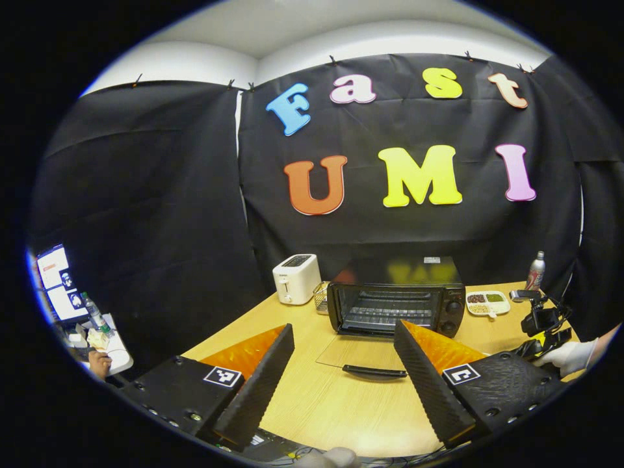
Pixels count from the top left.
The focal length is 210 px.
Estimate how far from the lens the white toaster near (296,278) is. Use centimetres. Somewhere near 72.7cm.
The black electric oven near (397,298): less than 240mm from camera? no
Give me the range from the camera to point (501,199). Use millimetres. Somewhere near 593mm.
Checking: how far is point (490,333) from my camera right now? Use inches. Estimated at 13.3in.
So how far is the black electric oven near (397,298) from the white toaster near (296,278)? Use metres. Around 0.359m.
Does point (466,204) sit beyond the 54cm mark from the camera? yes
